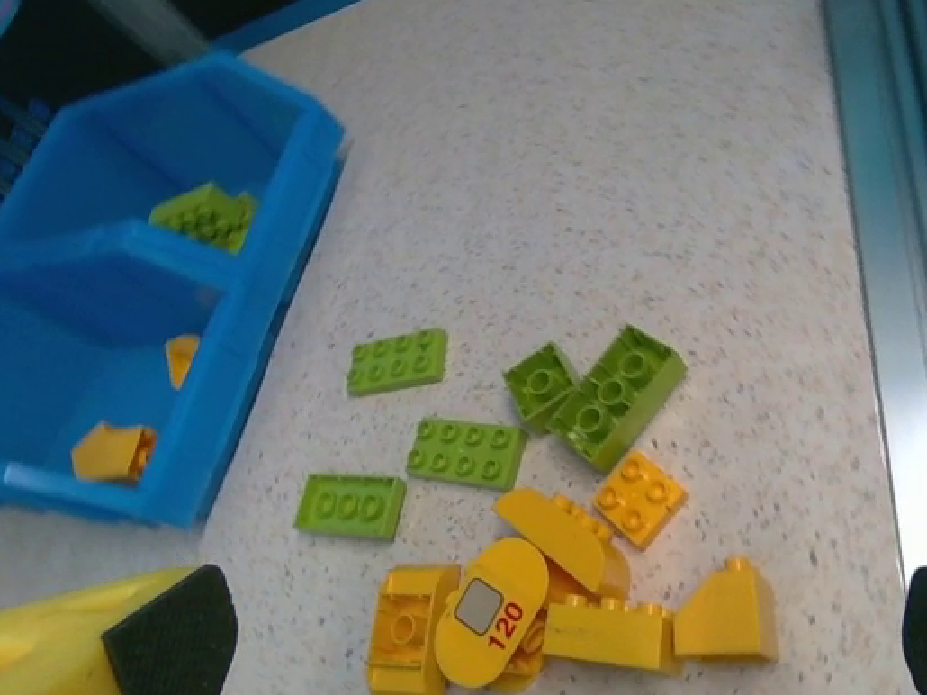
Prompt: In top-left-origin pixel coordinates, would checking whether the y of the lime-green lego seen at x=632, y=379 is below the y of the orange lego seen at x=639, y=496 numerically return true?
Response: yes

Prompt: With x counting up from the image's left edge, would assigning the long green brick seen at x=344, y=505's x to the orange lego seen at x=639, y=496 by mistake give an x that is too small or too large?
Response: too small

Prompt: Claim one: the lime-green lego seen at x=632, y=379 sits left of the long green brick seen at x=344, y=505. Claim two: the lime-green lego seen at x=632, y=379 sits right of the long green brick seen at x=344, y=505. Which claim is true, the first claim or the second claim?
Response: the second claim

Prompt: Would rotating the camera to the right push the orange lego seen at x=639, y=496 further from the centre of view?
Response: no

